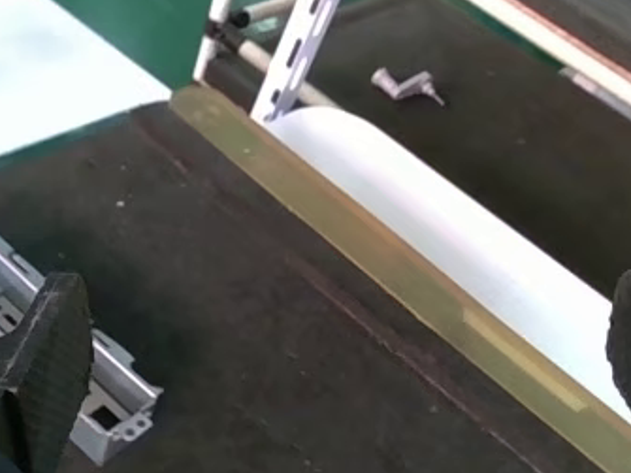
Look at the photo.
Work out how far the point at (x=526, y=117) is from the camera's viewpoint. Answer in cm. Somewhere near 144.8 centimeters.
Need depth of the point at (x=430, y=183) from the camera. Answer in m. Its depth is about 0.593 meters.
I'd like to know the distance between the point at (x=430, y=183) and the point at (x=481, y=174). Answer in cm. Looks like 71.1 centimeters.
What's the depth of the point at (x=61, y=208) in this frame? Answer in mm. The camera is 391 millimeters from the point at (x=61, y=208).
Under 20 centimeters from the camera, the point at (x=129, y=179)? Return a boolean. False
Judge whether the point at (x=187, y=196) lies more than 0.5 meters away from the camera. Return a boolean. False
